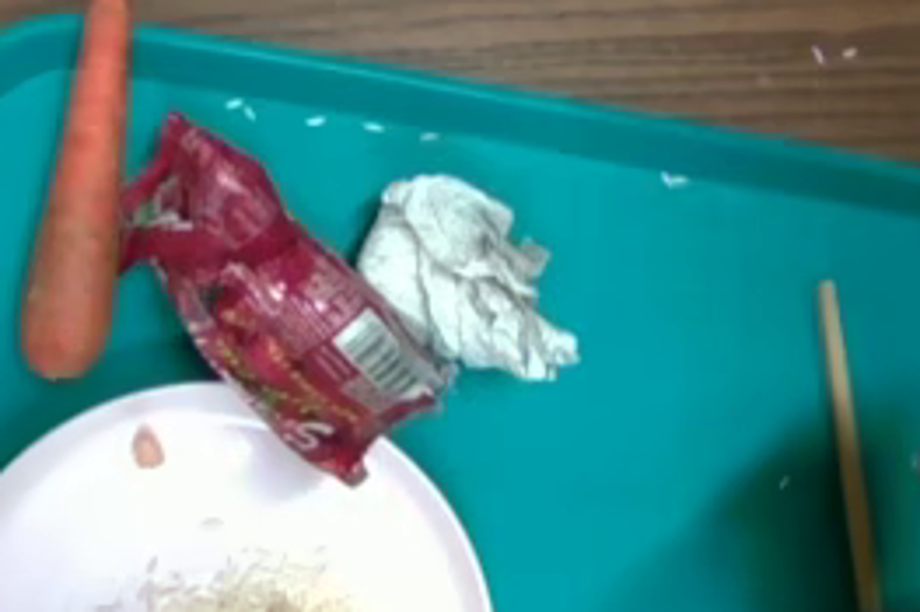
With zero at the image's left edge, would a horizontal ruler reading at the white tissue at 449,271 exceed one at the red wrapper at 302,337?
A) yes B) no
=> A)
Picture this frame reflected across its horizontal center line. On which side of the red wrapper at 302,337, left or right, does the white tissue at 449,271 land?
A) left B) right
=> B)
